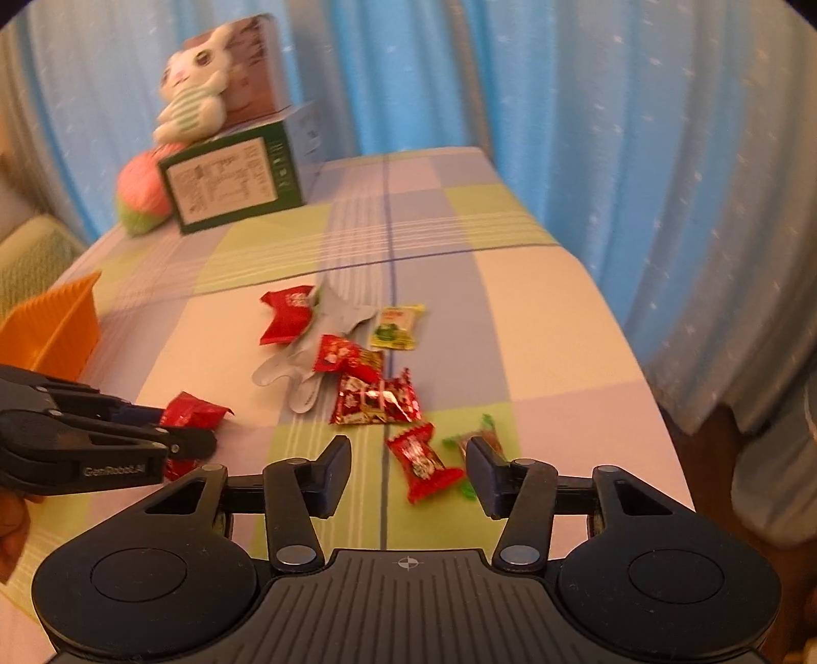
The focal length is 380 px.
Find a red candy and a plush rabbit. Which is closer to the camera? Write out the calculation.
Red candy: at (427, 476), depth ~ 18.5 cm
Plush rabbit: at (197, 74), depth ~ 36.5 cm
Comparison: 18.5 < 36.5
Closer: red candy
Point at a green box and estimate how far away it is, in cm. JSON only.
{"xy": [262, 167], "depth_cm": 43.9}
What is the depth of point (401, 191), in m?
0.479
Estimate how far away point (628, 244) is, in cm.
73.8
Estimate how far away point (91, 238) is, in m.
1.100
